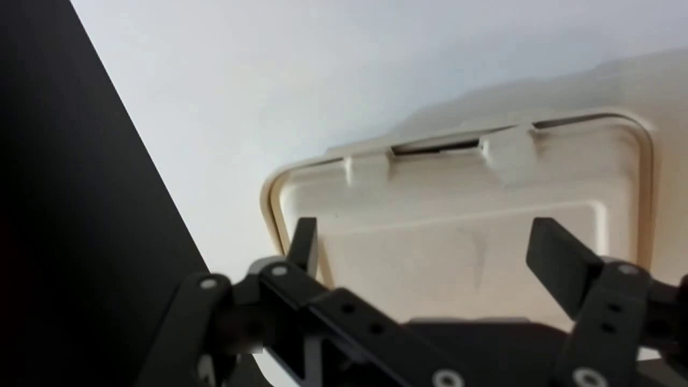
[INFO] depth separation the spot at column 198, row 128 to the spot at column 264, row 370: 89 mm.
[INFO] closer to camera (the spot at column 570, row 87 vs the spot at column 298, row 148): The spot at column 570, row 87.
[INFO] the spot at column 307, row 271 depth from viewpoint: 128 mm.
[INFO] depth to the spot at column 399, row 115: 283 mm.
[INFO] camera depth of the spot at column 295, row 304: 100 mm.
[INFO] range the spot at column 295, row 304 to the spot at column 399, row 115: 209 mm.
